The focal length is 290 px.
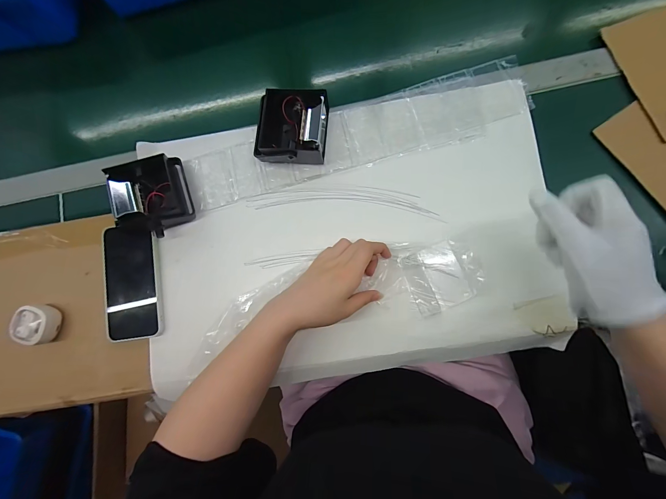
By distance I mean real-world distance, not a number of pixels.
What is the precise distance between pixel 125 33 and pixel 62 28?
3.75 inches

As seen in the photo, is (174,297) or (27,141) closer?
(174,297)

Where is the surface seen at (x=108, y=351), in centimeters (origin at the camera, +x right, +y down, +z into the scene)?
(-30.9, 14.0, 40.5)

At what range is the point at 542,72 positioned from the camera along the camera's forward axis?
1.347 feet

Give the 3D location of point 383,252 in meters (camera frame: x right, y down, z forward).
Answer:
(0.063, 0.004, 0.369)

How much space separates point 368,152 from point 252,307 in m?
0.260

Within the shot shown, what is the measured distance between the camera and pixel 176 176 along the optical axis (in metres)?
0.422

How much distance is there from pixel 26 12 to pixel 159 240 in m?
0.432

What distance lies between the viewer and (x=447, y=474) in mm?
270

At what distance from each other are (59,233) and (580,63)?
0.784m

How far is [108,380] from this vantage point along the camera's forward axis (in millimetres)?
398

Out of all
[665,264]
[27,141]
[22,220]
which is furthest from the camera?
[27,141]

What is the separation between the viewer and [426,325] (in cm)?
37.4

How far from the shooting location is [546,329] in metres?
0.368

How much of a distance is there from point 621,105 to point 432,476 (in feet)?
1.684

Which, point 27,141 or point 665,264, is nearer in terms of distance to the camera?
point 665,264

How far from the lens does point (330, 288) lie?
329mm

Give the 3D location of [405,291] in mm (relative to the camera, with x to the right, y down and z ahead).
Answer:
(93, 54, 380)

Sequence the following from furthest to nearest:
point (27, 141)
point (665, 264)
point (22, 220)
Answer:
point (27, 141) → point (22, 220) → point (665, 264)

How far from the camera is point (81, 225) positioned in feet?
1.384

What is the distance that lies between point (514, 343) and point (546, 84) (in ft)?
1.170

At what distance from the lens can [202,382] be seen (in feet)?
1.032
